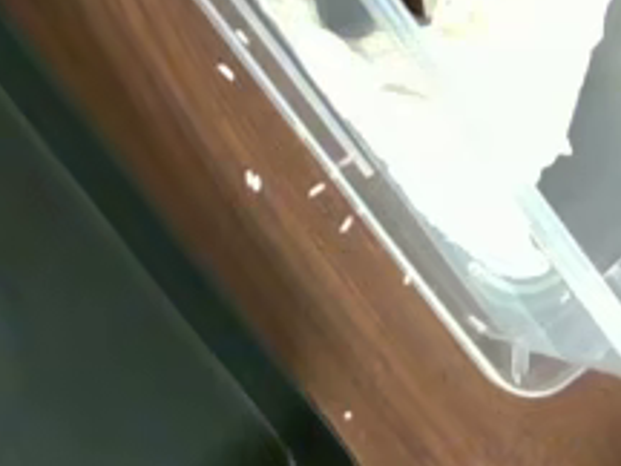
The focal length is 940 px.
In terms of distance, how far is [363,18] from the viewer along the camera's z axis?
29.1cm

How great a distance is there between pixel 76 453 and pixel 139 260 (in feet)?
0.227

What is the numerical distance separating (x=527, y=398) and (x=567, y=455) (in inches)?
1.14

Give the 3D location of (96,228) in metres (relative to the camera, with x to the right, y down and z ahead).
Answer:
(-0.074, -0.002, 0.318)

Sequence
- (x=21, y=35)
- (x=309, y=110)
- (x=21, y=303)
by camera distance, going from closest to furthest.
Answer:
(x=21, y=35) < (x=21, y=303) < (x=309, y=110)

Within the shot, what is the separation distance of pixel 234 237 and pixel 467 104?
10.6 cm

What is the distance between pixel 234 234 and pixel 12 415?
0.099 metres

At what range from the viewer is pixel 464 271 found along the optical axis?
0.355 meters

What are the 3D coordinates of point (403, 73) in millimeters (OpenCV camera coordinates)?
(29, -52, 307)

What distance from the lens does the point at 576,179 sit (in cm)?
37.8

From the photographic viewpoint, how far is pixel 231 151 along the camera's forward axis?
0.335 m

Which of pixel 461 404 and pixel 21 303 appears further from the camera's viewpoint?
pixel 461 404

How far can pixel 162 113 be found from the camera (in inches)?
12.87

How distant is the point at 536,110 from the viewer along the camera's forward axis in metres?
0.342

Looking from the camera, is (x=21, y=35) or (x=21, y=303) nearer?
(x=21, y=35)

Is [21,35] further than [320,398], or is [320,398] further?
[320,398]

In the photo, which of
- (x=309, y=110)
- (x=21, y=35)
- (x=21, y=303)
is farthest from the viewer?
(x=309, y=110)

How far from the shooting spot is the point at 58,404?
312 mm

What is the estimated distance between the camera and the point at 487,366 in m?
0.364

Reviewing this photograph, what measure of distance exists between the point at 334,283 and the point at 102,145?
0.334 ft

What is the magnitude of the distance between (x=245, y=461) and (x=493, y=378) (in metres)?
0.101

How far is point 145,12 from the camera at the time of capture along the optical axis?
32.6 centimetres

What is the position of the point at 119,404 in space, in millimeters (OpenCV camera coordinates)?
(-67, 59, 319)
